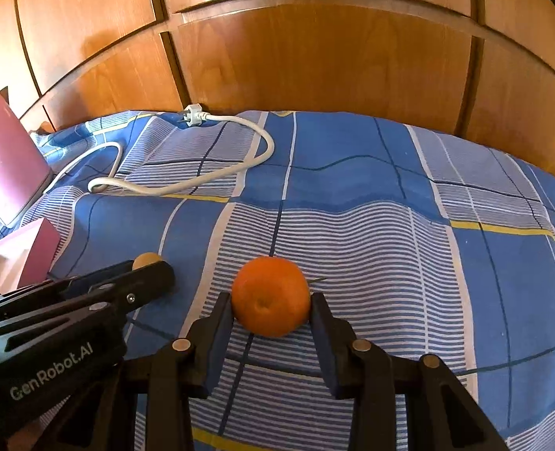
Prompt: Can you measure the point at (346, 116) to the point at (436, 70), in centimetres?
Response: 13.9 centimetres.

Prompt: Which sits closer to the camera, the point at (218, 30) or the point at (168, 214), in this frame?
Response: The point at (168, 214).

Prompt: distance camera the point at (268, 370)
Measure in centimetres.
Response: 10.3 centimetres.

Prompt: The point at (268, 370) from the point at (168, 214), distance, in centimetres?
Response: 13.0 centimetres.

